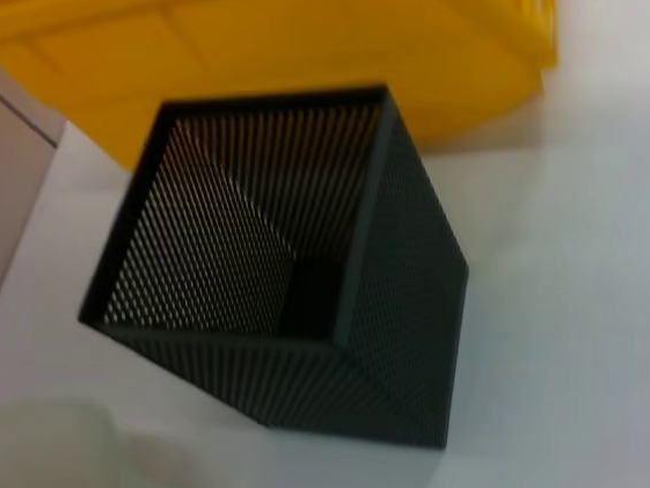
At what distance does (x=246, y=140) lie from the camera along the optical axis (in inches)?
8.46

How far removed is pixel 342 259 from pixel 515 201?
70 millimetres

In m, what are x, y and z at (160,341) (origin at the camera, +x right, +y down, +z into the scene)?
(-0.040, 0.024, 0.172)

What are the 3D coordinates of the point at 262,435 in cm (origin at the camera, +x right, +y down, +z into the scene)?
(-2.3, 7.2, 26.4)

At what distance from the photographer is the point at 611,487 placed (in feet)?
0.69

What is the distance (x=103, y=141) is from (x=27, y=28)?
0.08 metres

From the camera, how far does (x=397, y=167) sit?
185 mm

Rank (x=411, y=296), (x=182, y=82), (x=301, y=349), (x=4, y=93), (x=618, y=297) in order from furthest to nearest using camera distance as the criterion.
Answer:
(x=4, y=93) > (x=182, y=82) > (x=618, y=297) > (x=411, y=296) > (x=301, y=349)

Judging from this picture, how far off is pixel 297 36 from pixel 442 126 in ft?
0.25

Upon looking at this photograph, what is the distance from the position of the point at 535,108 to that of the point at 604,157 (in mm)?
37

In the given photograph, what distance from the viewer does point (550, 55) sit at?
250 mm

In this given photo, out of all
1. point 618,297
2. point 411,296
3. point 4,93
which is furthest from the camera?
point 4,93

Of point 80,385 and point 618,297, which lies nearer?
point 618,297

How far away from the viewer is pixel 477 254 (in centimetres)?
26.7

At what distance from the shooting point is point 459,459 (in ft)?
0.76

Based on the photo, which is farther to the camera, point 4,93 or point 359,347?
point 4,93

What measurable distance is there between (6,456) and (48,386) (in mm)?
63

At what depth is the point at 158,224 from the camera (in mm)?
207

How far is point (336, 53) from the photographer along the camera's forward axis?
0.26m

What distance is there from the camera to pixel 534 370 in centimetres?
23.8

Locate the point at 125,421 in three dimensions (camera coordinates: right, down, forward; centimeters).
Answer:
(-8.2, 7.3, 29.0)

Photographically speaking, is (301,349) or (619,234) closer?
(301,349)

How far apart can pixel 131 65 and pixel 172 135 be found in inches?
3.04
